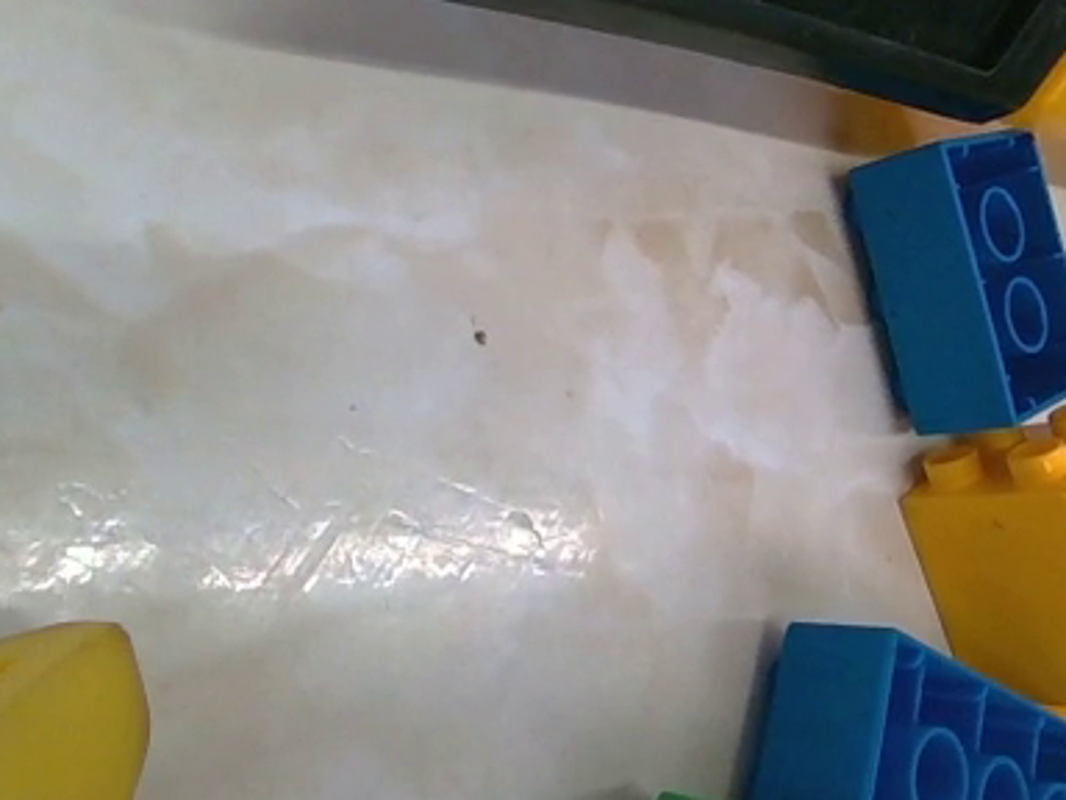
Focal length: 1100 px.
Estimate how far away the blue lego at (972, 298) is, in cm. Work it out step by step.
True size ≈ 4.7 cm
Edges: (932, 145), (1006, 424)
Size in the image = √((1006 - 932)² + (424 - 145)²) = 289 px
Depth = focal length × true size / size in the image = 1100 × 4.7 / 289 = 17.9 cm
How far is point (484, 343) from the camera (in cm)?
14.1
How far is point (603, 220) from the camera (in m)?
0.158
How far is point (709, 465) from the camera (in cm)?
16.3
